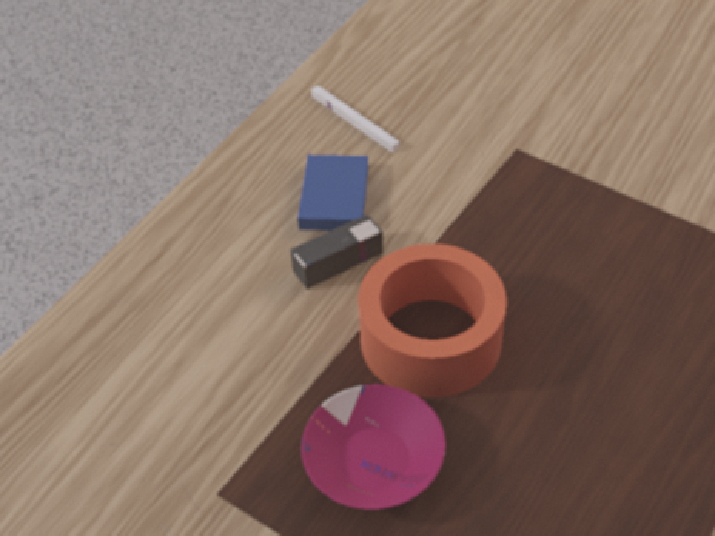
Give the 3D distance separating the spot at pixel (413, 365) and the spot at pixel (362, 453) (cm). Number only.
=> 6.9
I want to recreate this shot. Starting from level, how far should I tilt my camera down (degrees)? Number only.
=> 48
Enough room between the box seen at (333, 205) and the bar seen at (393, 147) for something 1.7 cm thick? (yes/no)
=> Yes.
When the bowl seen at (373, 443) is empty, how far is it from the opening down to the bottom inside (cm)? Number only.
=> 1.8
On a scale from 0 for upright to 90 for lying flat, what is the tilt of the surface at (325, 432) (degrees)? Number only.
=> 51
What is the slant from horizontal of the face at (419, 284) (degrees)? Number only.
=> 90
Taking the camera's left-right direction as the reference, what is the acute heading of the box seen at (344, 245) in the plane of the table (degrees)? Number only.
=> 31
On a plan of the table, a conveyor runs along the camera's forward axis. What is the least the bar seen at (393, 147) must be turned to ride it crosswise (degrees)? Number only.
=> 48
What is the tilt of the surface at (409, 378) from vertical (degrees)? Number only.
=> 0
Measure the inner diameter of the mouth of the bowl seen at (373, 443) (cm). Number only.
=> 9.3
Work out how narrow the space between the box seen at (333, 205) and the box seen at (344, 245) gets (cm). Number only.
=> 0.7
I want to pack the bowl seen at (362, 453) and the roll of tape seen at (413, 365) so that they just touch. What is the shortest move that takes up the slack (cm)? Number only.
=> 1.3
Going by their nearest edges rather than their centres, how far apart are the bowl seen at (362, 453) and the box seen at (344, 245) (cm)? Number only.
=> 11.7
